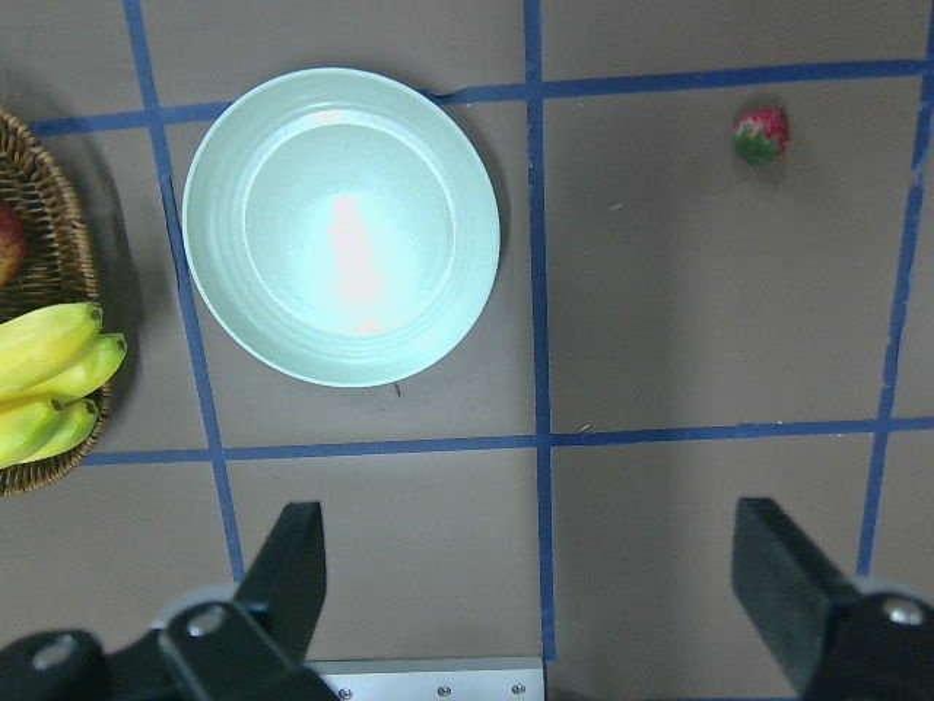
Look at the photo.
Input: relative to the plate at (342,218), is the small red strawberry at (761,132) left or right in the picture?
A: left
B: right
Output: B: right
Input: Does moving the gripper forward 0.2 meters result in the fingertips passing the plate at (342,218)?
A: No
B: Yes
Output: A: No
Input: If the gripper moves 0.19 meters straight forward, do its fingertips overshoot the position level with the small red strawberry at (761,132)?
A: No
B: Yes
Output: A: No
